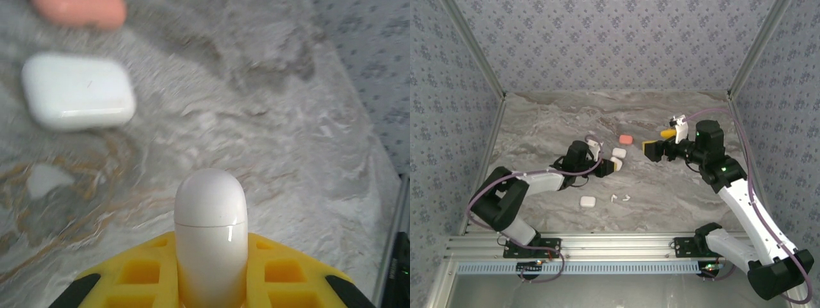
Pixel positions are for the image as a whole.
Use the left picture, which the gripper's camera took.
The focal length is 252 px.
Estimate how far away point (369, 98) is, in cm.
59.1
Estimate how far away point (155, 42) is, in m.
0.217
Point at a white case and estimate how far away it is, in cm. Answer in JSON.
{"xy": [211, 224], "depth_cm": 6.3}
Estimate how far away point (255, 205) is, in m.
0.233
